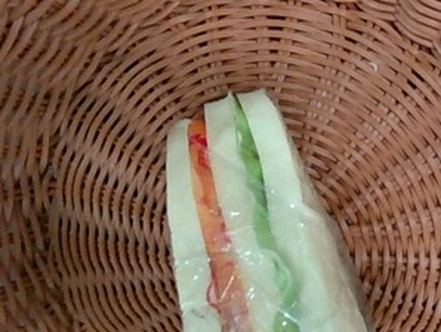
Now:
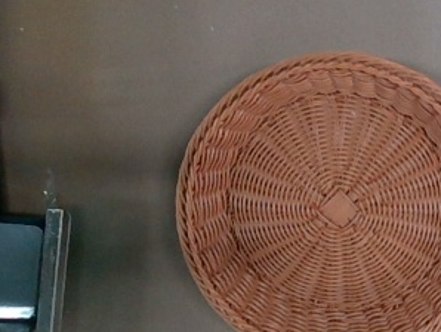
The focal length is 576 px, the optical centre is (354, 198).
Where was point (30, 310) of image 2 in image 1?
out of view
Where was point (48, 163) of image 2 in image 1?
out of view
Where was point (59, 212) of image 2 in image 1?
out of view
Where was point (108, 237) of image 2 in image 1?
out of view
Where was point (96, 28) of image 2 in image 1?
out of view
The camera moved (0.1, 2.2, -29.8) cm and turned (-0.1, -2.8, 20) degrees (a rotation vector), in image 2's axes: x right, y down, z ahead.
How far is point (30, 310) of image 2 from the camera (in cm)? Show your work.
Match in image 1: out of view, so can't triangulate
Estimated depth ≈ 52.2 cm
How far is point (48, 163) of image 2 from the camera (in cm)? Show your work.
Match in image 1: out of view, so can't triangulate
Estimated depth ≈ 57.1 cm
